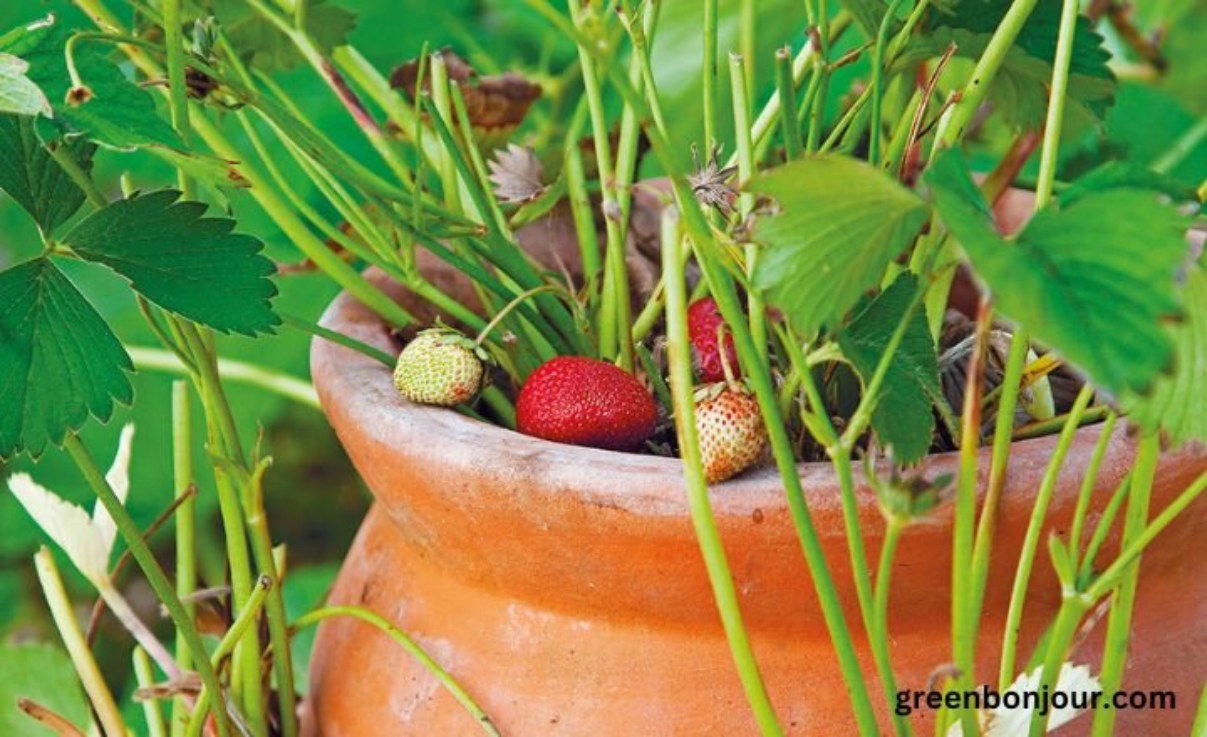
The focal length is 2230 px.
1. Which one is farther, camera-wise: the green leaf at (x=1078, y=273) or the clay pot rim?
The clay pot rim
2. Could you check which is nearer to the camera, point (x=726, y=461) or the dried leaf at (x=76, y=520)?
Point (x=726, y=461)
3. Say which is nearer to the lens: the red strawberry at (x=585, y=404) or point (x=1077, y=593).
Point (x=1077, y=593)
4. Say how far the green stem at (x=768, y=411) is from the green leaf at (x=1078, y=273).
Roughly 0.071 m
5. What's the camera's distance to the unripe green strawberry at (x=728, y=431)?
Roughly 0.501 m
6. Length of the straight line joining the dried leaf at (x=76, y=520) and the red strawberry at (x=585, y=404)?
Roughly 0.143 m
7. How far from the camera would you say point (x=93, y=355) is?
Roughly 0.520 m
